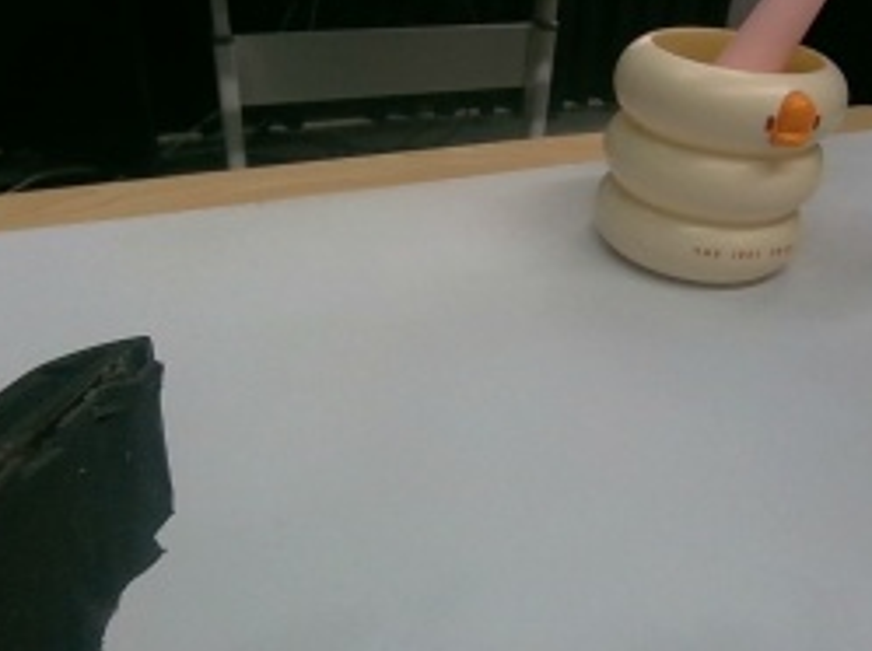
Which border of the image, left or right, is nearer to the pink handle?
right
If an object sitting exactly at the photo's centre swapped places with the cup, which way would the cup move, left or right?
left
